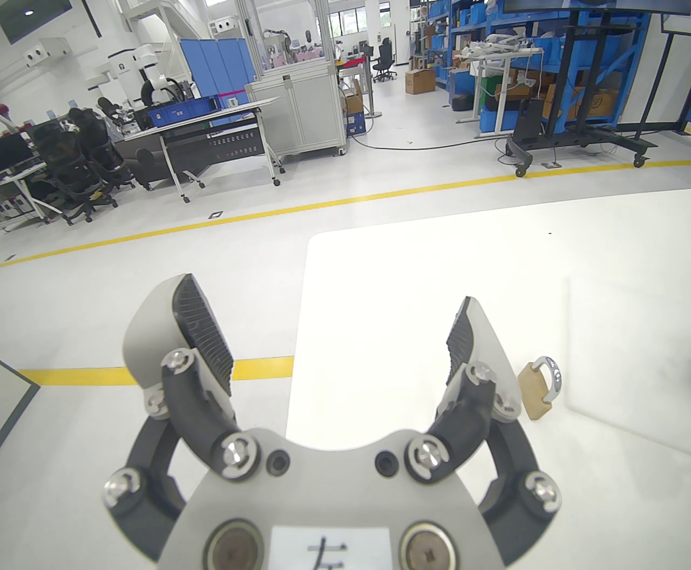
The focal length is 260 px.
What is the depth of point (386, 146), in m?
2.977
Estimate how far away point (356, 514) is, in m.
0.051
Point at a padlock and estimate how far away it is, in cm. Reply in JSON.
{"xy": [538, 398], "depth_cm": 22.6}
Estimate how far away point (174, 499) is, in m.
0.063
